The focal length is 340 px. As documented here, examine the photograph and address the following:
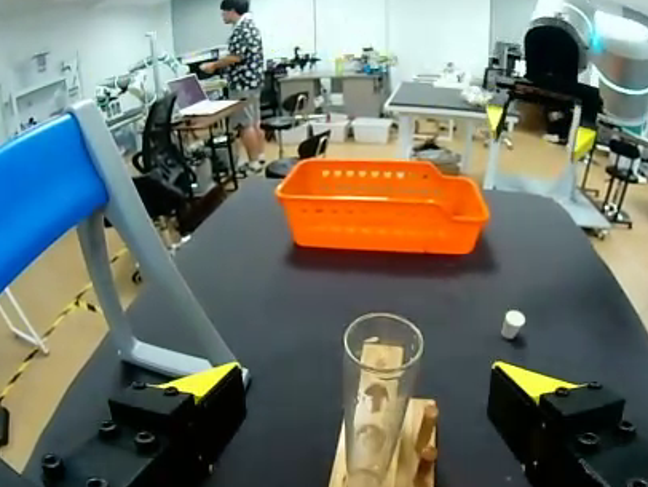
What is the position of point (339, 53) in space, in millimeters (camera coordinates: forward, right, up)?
(4313, 152, 2721)

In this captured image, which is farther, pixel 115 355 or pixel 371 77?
pixel 371 77

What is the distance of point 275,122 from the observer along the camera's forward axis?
2.51m

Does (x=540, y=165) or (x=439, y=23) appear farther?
(x=439, y=23)

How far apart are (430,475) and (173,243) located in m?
1.84

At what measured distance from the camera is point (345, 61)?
11.660 feet

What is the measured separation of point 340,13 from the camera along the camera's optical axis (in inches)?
157.56

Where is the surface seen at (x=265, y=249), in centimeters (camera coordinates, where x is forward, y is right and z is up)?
(50.3, -8.7, -1.0)

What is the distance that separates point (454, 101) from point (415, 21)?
337.8cm

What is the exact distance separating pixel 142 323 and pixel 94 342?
1404 mm

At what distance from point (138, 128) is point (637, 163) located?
6.37 m

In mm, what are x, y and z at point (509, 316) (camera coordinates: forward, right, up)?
(314, 195, -79)

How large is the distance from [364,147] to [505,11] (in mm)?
3273

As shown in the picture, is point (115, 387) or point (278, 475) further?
point (115, 387)

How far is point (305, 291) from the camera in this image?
419 mm

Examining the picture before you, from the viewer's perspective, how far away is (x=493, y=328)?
1.104 ft

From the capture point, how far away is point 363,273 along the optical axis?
441mm

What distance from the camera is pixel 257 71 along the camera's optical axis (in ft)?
7.55

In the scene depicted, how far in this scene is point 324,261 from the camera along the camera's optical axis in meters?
0.47

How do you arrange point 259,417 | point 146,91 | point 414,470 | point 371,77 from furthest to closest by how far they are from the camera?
point 371,77 > point 146,91 > point 259,417 > point 414,470

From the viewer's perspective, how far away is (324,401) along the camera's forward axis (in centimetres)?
28.5

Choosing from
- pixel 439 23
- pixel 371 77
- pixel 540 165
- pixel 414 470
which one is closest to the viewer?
pixel 414 470

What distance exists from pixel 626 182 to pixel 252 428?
8.812ft
